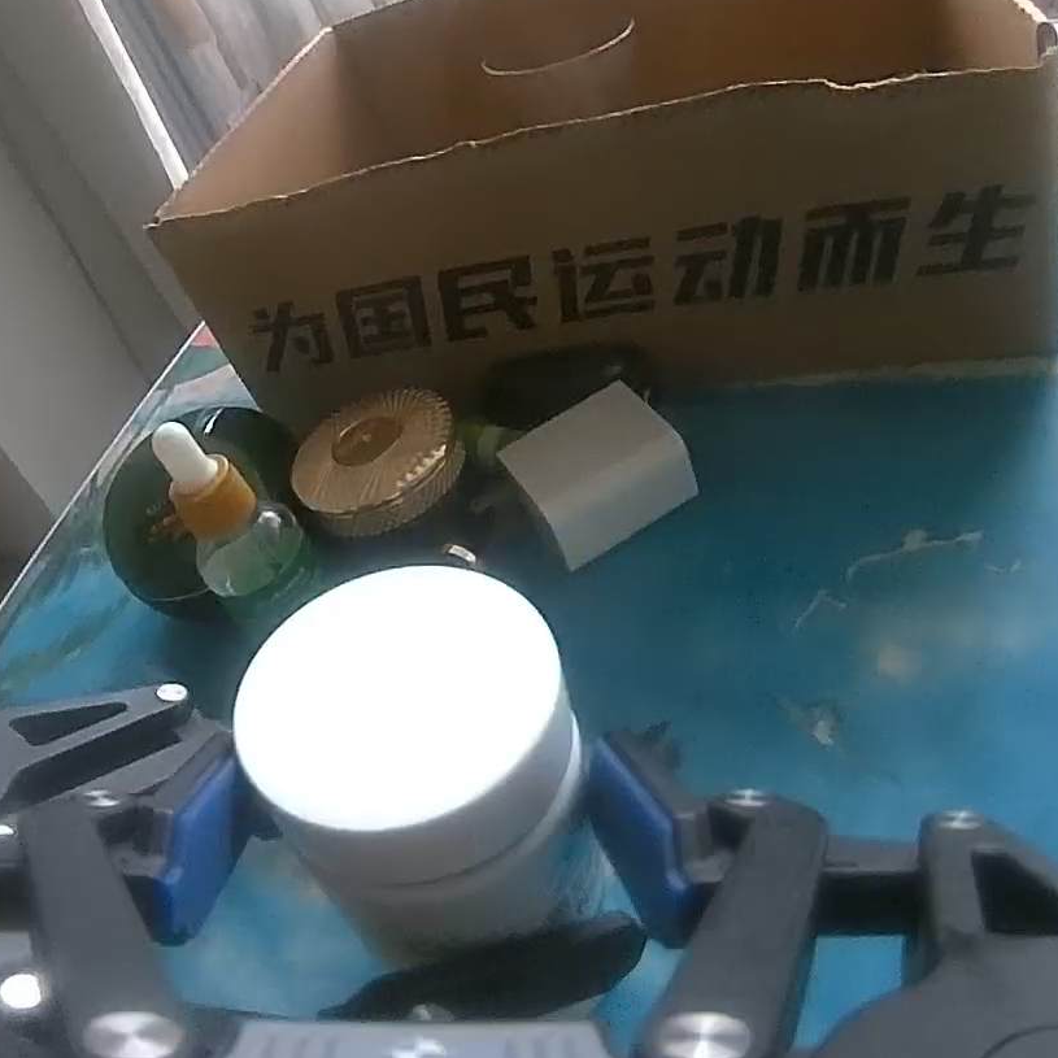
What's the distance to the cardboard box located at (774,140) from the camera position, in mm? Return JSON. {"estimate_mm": 250}
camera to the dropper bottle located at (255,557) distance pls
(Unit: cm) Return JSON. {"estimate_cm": 28.2}
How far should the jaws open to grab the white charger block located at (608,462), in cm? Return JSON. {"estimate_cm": 5.1}
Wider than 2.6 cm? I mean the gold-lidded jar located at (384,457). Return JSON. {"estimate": true}
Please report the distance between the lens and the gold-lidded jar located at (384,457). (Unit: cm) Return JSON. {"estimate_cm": 30.8}
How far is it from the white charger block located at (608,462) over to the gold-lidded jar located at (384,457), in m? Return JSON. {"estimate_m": 0.071}
